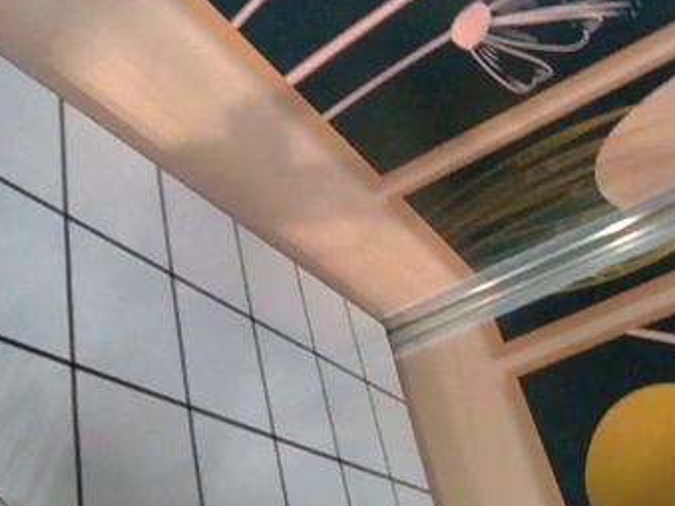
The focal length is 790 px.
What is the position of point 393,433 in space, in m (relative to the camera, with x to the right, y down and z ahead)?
(0.055, 0.180, 0.786)

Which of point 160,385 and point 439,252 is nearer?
point 160,385

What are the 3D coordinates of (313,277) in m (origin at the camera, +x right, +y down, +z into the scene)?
(-0.024, 0.025, 0.782)

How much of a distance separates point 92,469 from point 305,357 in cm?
30.6

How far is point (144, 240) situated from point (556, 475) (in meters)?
0.534

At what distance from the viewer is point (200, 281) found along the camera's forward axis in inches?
22.74

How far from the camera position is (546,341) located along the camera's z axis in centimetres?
90.1

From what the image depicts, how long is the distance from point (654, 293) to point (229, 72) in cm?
53.9

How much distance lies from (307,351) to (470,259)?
28.3cm

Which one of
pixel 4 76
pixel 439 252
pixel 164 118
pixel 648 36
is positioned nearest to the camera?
pixel 4 76

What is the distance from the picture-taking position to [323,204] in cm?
73.9

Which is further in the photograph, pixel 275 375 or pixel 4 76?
pixel 275 375

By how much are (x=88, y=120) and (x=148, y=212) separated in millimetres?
75

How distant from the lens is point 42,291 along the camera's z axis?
16.56 inches

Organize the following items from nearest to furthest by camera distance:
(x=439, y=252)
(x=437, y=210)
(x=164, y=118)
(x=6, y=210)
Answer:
(x=6, y=210) < (x=164, y=118) < (x=437, y=210) < (x=439, y=252)

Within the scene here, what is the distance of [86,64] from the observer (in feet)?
1.759

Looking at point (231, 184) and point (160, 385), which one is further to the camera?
point (231, 184)

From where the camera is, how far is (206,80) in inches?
22.69

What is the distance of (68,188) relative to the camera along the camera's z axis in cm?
48.3

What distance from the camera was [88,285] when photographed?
458mm

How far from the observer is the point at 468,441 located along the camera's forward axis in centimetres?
90.0

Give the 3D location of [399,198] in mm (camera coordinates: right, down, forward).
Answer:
(59, -52, 764)

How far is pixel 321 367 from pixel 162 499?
0.934 feet
